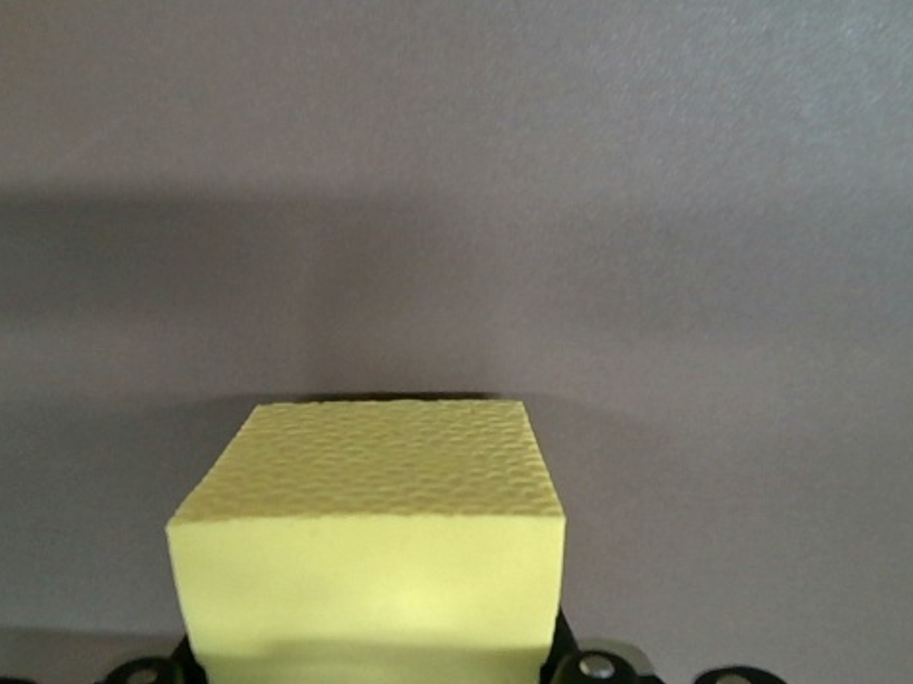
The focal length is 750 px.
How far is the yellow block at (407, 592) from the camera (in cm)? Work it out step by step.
True size ≈ 5.9 cm
Edge pixels: (177, 592), (558, 592)
Size in the image = 558 - 177 = 381 px
Distance from the camera = focal length · true size / size in the image = 750 · 5.9 / 381 = 11.6 cm
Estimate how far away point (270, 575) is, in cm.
11.4
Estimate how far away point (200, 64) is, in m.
0.17
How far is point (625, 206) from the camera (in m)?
0.17
